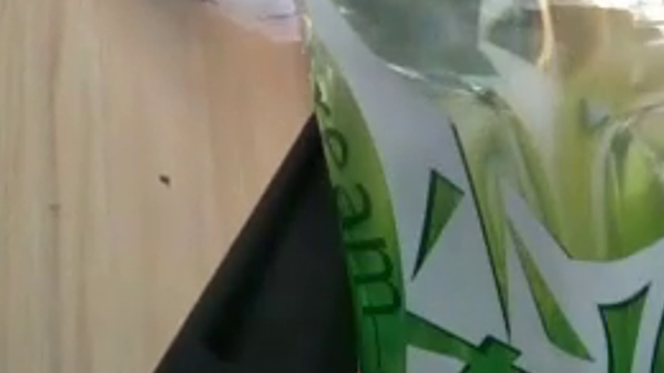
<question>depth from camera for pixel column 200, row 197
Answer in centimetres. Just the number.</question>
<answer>35.1</answer>
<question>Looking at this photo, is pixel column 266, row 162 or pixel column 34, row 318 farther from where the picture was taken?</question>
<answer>pixel column 266, row 162</answer>
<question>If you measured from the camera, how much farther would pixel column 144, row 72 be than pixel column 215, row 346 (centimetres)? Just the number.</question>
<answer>25.0</answer>
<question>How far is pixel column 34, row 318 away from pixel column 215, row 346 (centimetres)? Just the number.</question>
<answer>17.1</answer>
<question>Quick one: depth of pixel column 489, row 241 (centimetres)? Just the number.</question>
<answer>8.3</answer>
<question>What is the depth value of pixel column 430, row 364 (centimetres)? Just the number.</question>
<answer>9.2</answer>
